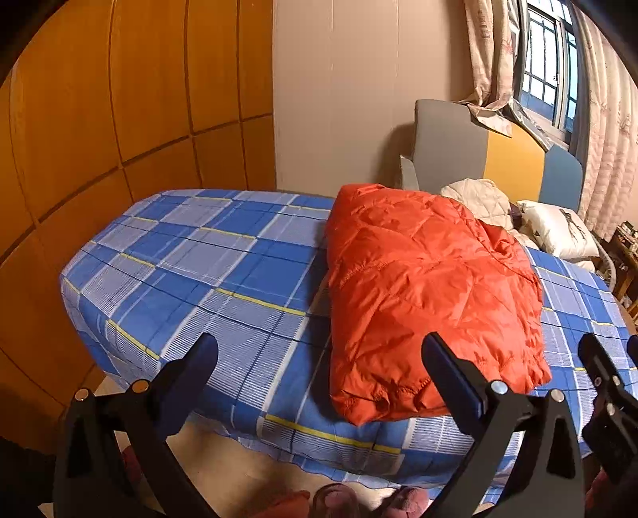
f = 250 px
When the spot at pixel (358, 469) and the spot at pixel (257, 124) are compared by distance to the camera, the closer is the spot at pixel (358, 469).
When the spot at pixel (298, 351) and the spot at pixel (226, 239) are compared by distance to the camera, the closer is the spot at pixel (298, 351).
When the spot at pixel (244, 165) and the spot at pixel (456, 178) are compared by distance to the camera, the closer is the spot at pixel (456, 178).
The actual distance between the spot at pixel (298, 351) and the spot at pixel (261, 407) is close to 0.088 m.
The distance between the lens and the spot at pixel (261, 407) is 0.250 m.
